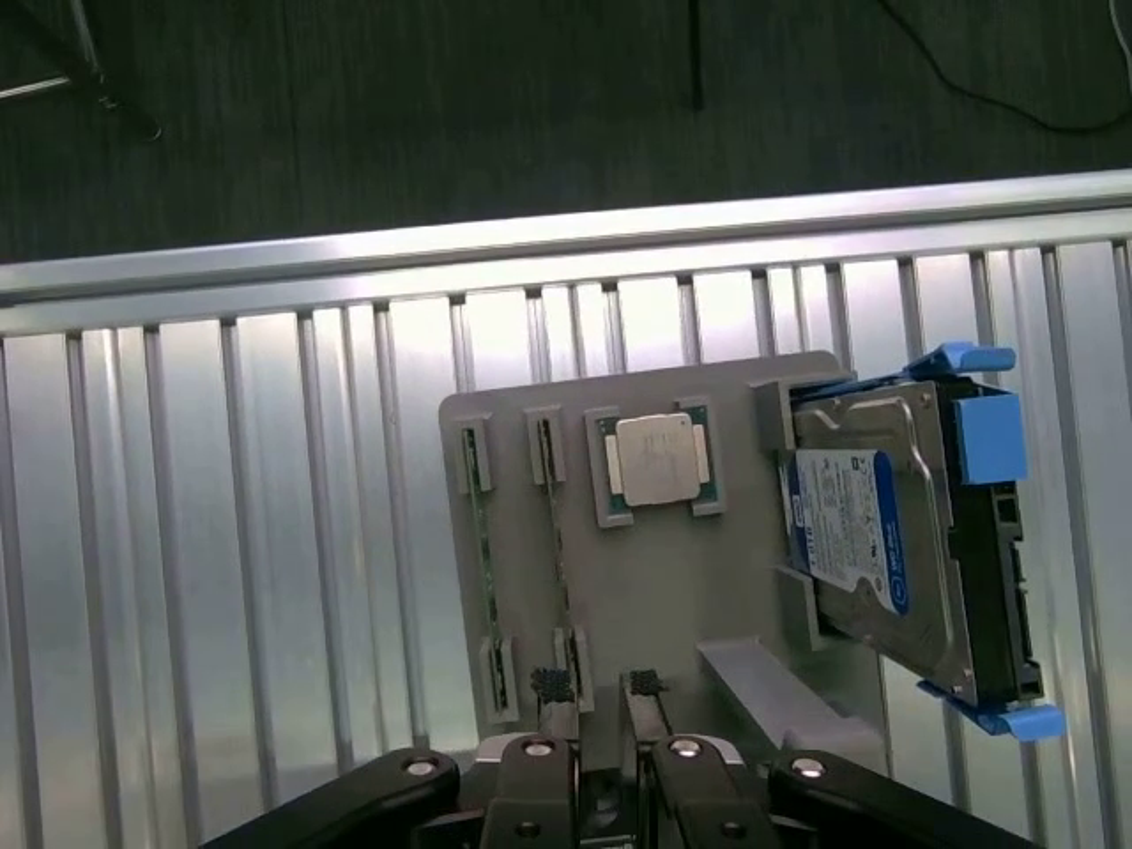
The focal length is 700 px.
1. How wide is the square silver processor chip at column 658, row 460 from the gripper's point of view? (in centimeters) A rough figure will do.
4 centimeters
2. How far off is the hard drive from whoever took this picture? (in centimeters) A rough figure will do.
24 centimeters
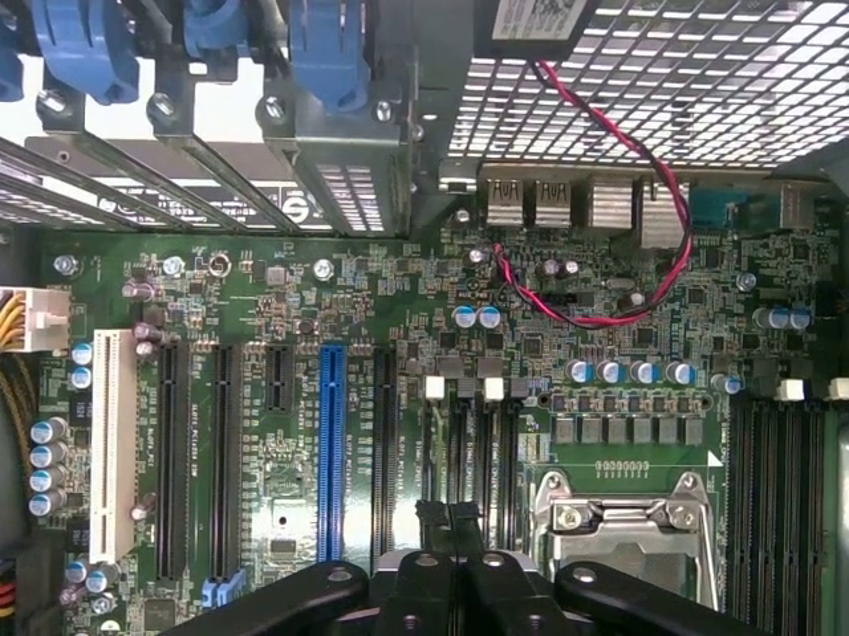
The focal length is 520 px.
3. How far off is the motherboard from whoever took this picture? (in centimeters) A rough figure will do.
21 centimeters
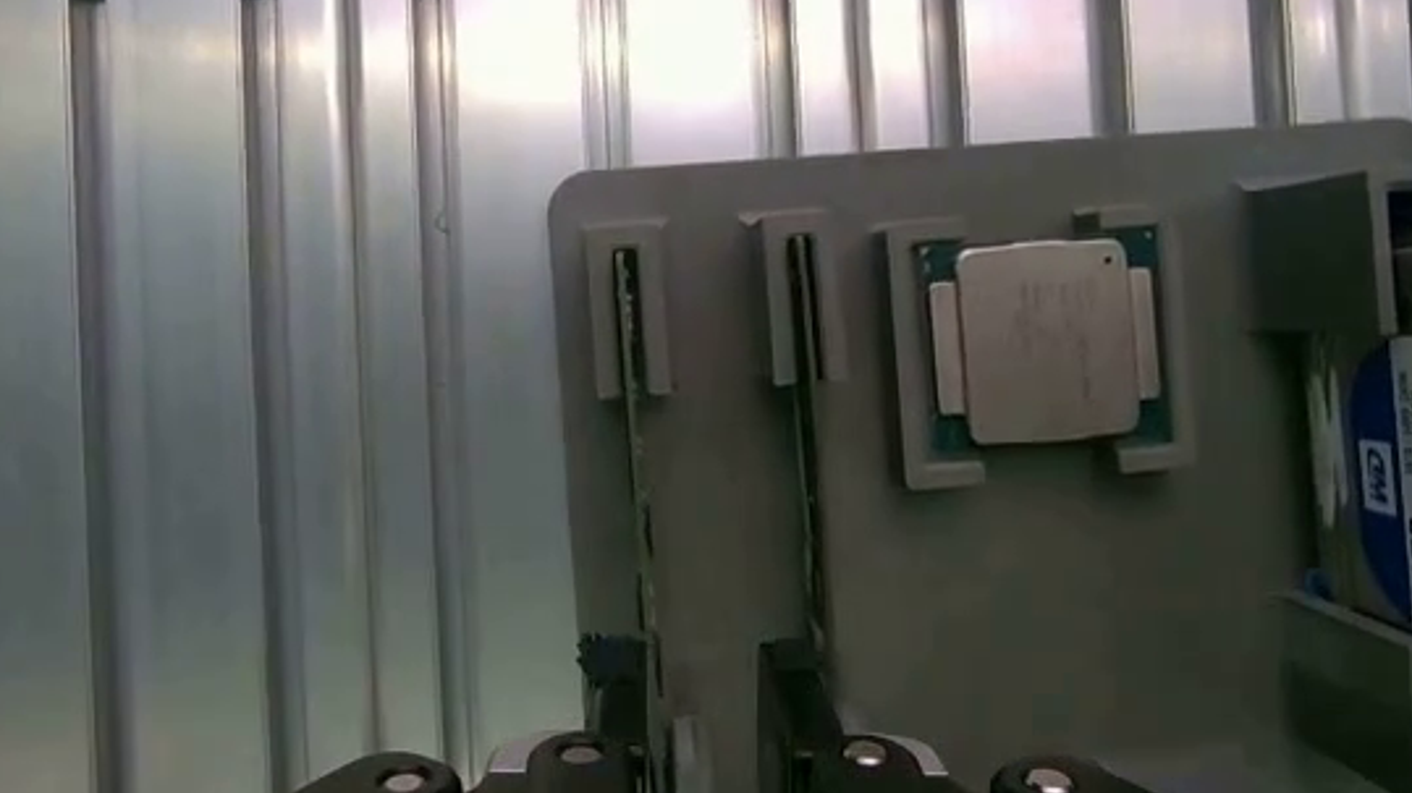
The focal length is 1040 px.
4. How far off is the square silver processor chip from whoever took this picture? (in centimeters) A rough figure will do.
22 centimeters
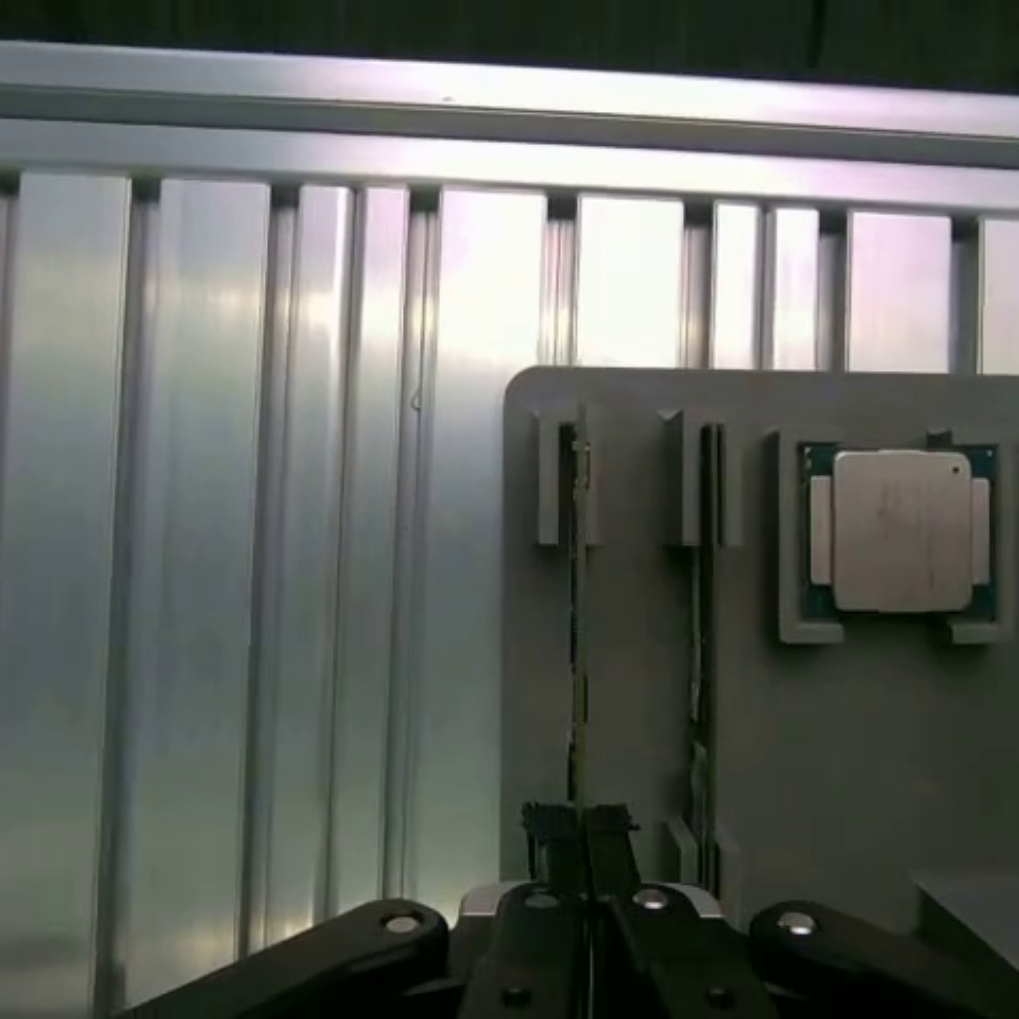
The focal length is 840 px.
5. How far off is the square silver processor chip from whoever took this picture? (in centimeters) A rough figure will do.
22 centimeters
